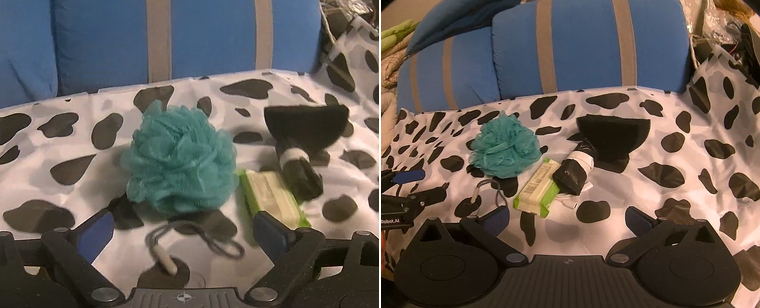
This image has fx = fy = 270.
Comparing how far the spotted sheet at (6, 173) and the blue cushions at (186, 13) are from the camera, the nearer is the spotted sheet.
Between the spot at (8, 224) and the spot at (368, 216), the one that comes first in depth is the spot at (8, 224).
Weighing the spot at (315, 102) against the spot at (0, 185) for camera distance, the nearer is the spot at (0, 185).
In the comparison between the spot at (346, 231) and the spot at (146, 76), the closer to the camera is the spot at (346, 231).
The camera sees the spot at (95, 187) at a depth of 31 cm.
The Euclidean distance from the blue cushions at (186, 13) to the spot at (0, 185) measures 41 cm.
